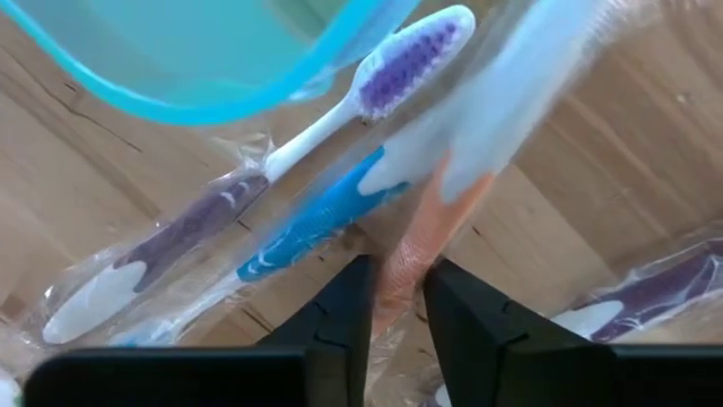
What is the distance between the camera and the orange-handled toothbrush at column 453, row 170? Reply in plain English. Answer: As far as I can tell, the orange-handled toothbrush at column 453, row 170 is 3.6 inches from the camera.
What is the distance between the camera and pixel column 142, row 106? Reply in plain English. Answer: As far as I can tell, pixel column 142, row 106 is 3.9 inches from the camera.
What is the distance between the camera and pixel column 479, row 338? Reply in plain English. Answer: As far as I can tell, pixel column 479, row 338 is 2.6 inches from the camera.
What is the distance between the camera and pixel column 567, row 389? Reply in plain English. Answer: As far as I can tell, pixel column 567, row 389 is 1.7 inches from the camera.
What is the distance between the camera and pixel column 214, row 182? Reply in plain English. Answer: As far as I can tell, pixel column 214, row 182 is 4.0 inches from the camera.
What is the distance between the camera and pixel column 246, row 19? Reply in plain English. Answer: As far as I can tell, pixel column 246, row 19 is 3.5 inches from the camera.
